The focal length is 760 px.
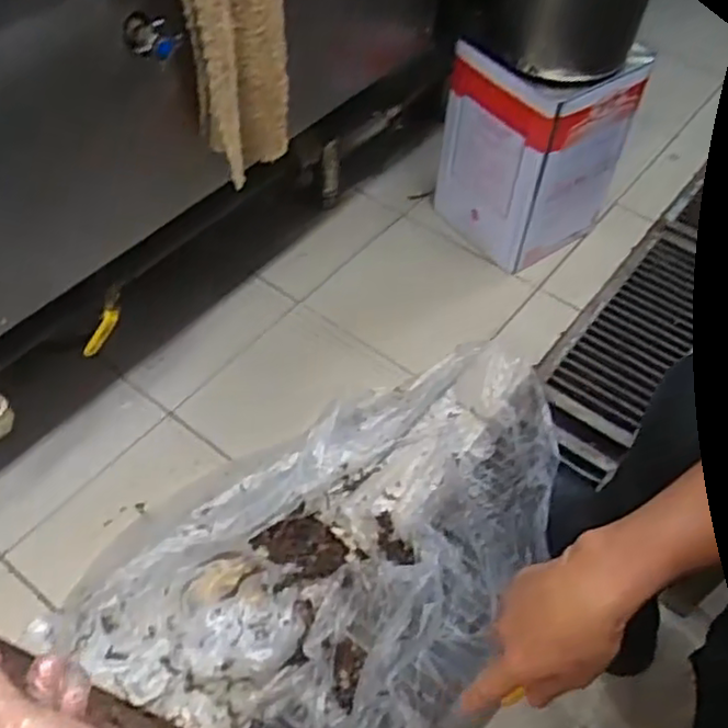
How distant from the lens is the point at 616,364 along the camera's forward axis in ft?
4.173

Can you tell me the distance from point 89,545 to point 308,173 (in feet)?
2.297

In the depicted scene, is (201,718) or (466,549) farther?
(466,549)

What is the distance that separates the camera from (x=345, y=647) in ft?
3.152

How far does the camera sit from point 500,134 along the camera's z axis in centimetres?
128.4

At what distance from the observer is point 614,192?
1468mm

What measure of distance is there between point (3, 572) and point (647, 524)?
849 millimetres

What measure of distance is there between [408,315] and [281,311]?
235 millimetres

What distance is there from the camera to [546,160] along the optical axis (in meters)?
1.173

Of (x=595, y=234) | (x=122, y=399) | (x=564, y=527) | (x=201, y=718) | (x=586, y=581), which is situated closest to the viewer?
(x=586, y=581)

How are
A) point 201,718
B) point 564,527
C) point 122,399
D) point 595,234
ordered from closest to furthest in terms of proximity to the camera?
point 201,718 < point 564,527 < point 122,399 < point 595,234

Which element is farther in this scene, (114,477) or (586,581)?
(114,477)

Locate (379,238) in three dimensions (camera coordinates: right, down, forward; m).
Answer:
(0.030, -0.238, 1.443)

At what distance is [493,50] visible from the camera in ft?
3.823

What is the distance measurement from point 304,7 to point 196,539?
651 mm

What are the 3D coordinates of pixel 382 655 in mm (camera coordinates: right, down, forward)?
(22, 347, 907)

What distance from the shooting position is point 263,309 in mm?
1298

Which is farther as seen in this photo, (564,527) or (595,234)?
(595,234)

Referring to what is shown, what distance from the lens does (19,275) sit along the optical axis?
759 mm

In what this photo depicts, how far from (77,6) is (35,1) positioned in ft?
0.131

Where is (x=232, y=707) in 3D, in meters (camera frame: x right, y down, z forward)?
(-0.156, 0.410, 0.906)

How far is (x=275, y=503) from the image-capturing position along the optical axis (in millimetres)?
1017

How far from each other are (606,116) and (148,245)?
72.7cm
